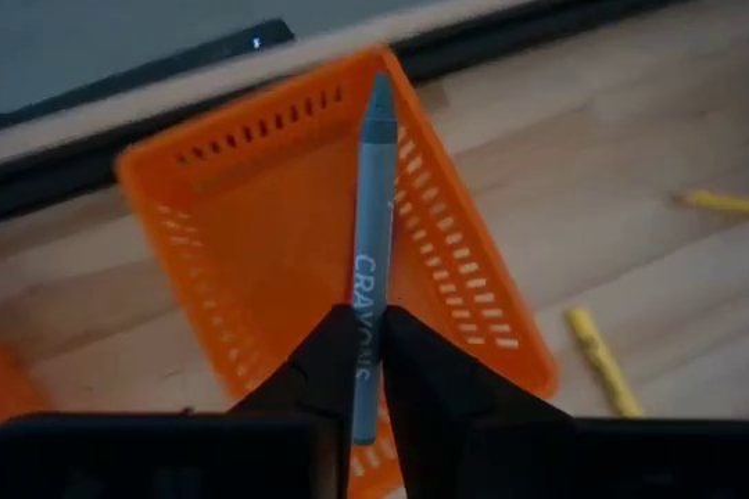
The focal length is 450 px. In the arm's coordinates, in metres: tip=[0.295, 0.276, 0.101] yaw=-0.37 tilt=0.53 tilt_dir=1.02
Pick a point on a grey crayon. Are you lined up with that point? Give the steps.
Grey crayon: pixel (371, 237)
Going straight down, the gripper lands at: (332, 331)
Gap right in the picture ≈ -0.004 m
Gap up in the picture ≈ 0.020 m
Picture right, in the arm's axes = (cos(yaw), sin(yaw)) = (cos(-0.37), sin(-0.37)) = (0.932, -0.362)
Picture up, in the arm's axes = (-sin(yaw), cos(yaw)) = (0.362, 0.932)
Move = gap right × picture right + gap up × picture up = -0.004 × (0.932, -0.362) + 0.020 × (0.362, 0.932) = (0.004, 0.020) m
Goal = tip + move = (0.295, 0.276) + (0.004, 0.020) = (0.299, 0.296) m
Length of the move = √(0.004² + 0.020²) = 0.02040 m
Lined up (within 0.02 m)? 0.02040 ≥ 0.02, so no
